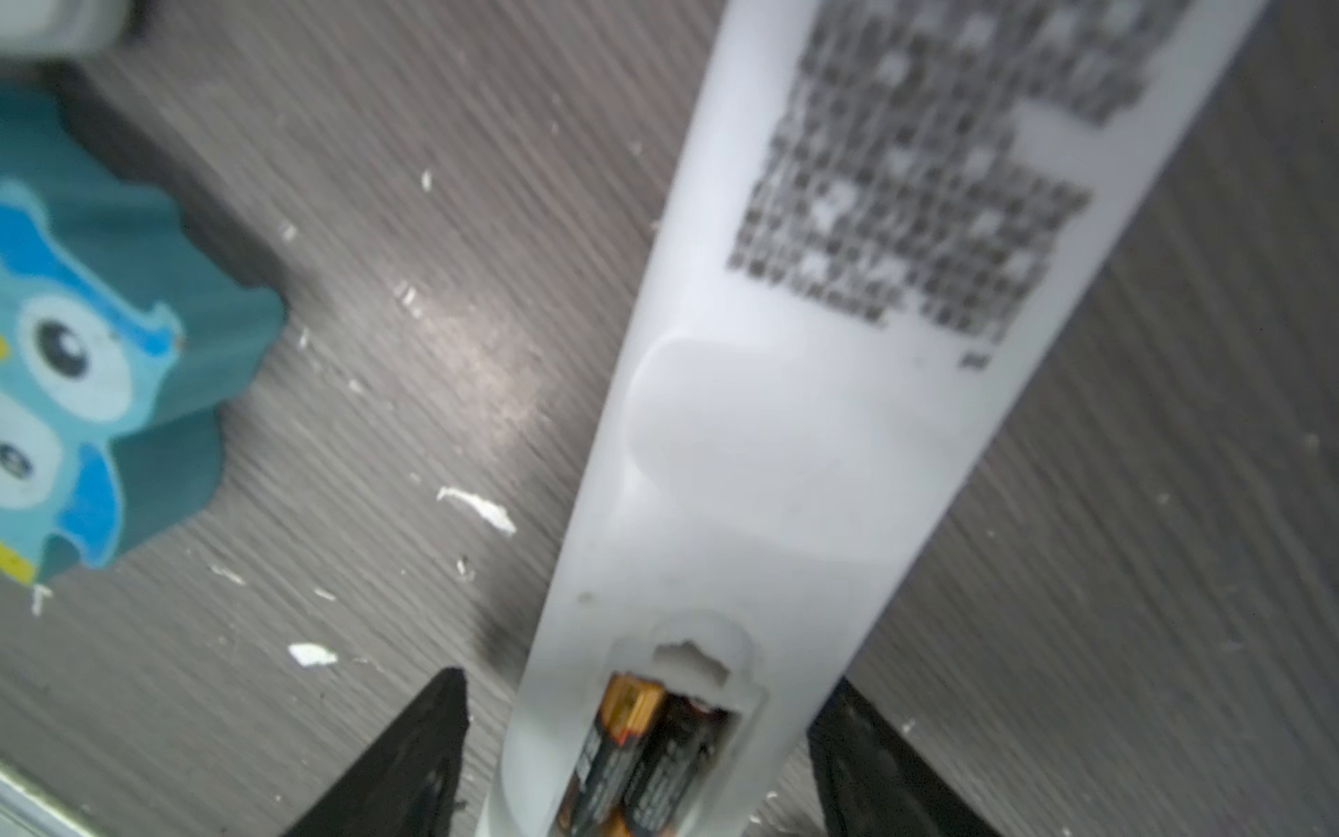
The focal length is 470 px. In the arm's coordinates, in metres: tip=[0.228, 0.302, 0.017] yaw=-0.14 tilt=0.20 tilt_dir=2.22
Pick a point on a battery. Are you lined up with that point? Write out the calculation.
Battery: pixel (630, 707)
Spot straight below the gripper: (633, 691)
Error right in the image ≈ 0.002 m
Error up in the image ≈ 0.013 m (measured in the arm's xy plane; from this camera angle, the point appears below the landing spot)
Image right, in the arm's axes = (cos(yaw), sin(yaw)) = (cos(-0.14), sin(-0.14)) = (0.990, -0.140)
Image up, in the arm's axes = (-sin(yaw), cos(yaw)) = (0.140, 0.990)
Move = error right × image right + error up × image up = 0.002 × (0.990, -0.140) + 0.013 × (0.140, 0.990) = (0.004, 0.013) m
Goal = tip + move = (0.228, 0.302) + (0.004, 0.013) = (0.232, 0.315) m
Length of the move = √(0.004² + 0.013²) = 0.014 m
Lined up (within 0.02 m)? 0.014 < 0.02, so yes
